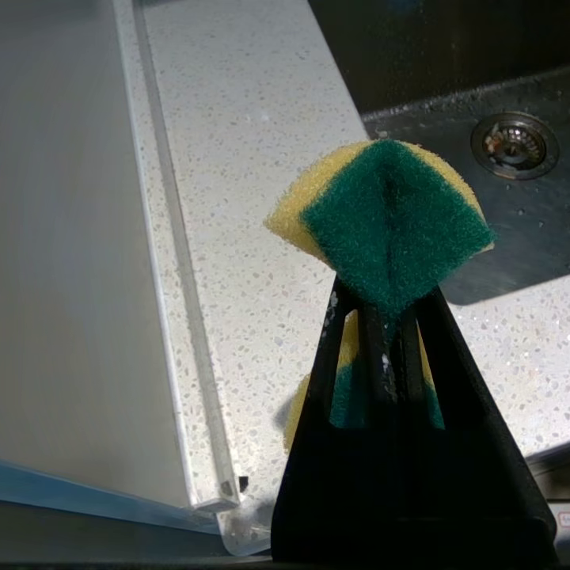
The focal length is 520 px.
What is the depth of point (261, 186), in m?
0.396
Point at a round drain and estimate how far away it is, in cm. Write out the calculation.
Position in the image: (514, 145)
Opposite edges: (471, 146), (557, 146)
Apparent size = 557 − 471 = 86 px
True size ≈ 11.8 cm
Distance = focal length × true size ÷ apparent size = 520 × 11.8 ÷ 86 = 71.3 cm
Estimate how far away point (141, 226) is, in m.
0.308
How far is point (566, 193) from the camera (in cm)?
66.7
